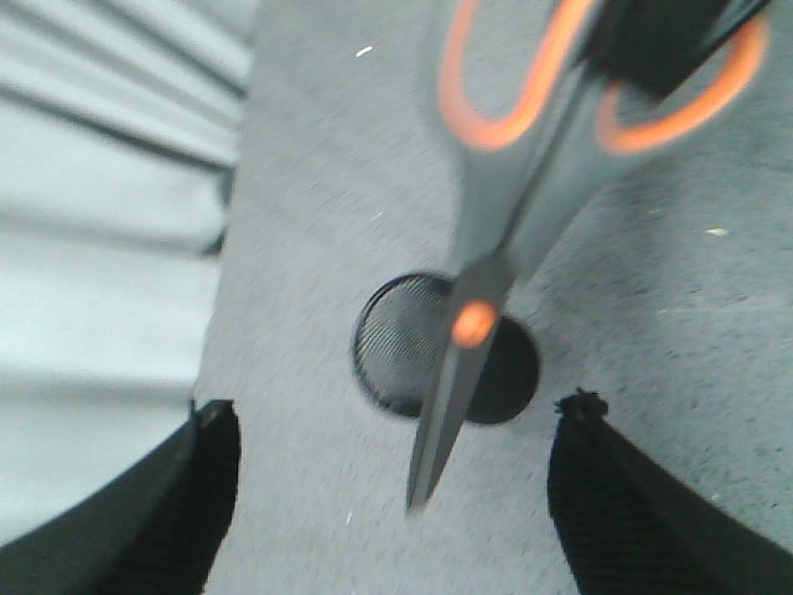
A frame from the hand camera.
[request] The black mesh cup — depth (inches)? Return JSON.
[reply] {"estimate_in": 15.5}
